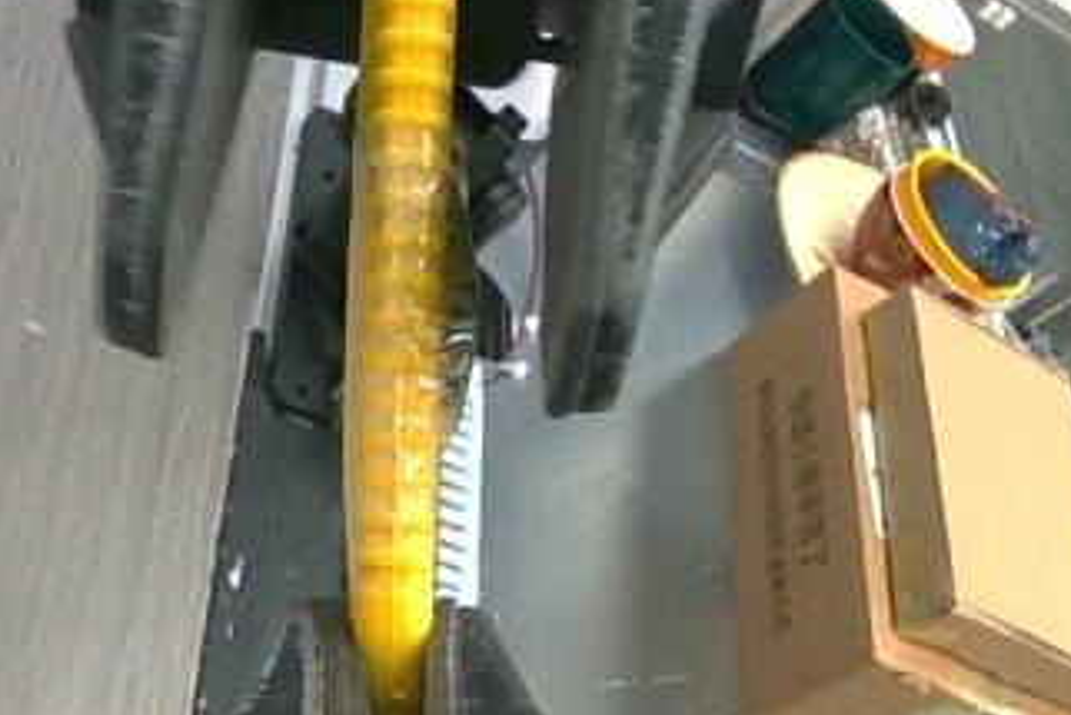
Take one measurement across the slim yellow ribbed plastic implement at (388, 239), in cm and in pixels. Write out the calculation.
Physical size ≈ 1.0 cm
Opposite edges: (351, 238), (451, 241)
Size in the image = √((451 − 351)² + (241 − 238)²) = 100 px
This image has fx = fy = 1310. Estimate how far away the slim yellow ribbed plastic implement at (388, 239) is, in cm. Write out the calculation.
Depth = focal length × physical size / size in the image = 1310 × 1.0 / 100 = 13.1 cm
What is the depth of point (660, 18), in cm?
11.8
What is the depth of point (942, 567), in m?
0.601
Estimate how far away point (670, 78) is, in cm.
11.7
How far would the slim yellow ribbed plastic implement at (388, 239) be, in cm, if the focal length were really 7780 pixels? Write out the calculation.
Depth = focal length × physical size / size in the image = 7780 × 1.0 / 100 = 77.8 cm
